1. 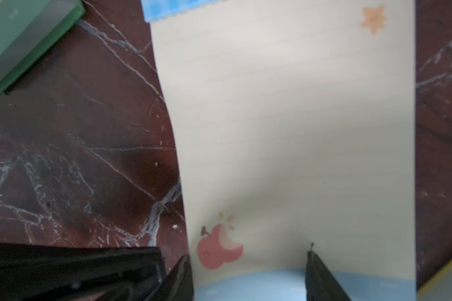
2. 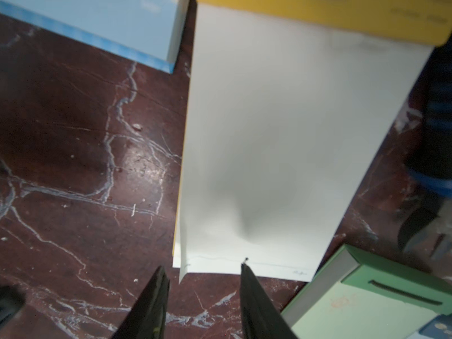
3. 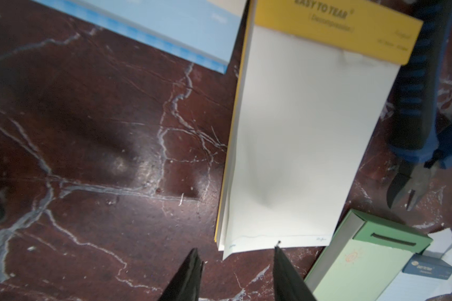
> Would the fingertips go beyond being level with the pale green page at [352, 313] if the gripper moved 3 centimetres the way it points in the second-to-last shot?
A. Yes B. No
A
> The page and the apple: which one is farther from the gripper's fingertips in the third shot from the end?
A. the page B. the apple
A
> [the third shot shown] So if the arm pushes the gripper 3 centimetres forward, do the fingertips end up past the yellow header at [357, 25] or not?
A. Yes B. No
B
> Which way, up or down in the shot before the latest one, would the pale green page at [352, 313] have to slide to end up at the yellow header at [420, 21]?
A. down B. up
B
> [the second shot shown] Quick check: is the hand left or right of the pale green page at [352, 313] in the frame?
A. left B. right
A
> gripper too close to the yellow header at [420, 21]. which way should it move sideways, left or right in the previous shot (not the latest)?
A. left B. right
A
